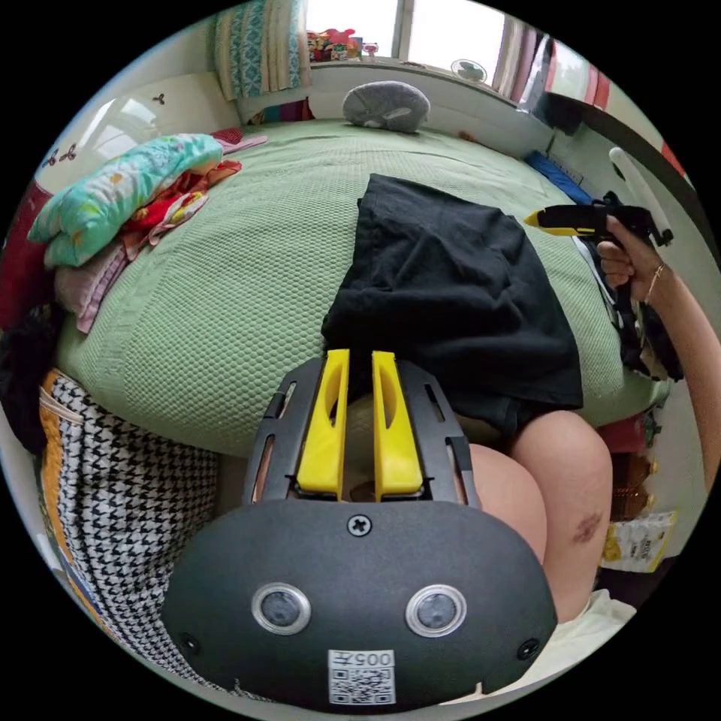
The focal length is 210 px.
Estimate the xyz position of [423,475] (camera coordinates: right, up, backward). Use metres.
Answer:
(0.021, -0.038, -0.066)

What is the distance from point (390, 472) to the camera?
0.219 feet

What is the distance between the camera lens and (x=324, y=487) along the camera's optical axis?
0.062 m

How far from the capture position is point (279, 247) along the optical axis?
223 millimetres

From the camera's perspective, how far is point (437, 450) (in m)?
0.073

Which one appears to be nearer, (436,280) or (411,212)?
(436,280)

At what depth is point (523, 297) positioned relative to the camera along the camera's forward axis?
21.0 centimetres

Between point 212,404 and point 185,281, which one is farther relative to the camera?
point 185,281

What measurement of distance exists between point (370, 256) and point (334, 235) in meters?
0.072

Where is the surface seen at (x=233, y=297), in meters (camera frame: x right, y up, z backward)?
(-0.144, 0.076, -0.203)

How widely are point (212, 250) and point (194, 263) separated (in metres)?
0.033

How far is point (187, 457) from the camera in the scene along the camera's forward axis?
14.49 inches

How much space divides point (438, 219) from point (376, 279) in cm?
16.1

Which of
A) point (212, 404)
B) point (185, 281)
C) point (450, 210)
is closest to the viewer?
point (212, 404)

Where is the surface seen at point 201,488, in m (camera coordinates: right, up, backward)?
(-0.418, -0.317, -0.392)

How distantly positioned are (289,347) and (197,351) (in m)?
0.106

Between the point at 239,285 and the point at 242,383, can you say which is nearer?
the point at 242,383

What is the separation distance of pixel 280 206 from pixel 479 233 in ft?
0.974

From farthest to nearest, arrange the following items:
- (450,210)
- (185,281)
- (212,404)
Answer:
(450,210) > (185,281) > (212,404)

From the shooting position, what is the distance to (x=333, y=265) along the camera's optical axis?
22.1cm

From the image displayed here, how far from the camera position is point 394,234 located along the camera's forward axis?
20.3cm

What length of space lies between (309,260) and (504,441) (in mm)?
298

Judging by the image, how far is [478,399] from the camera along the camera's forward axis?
0.598 ft
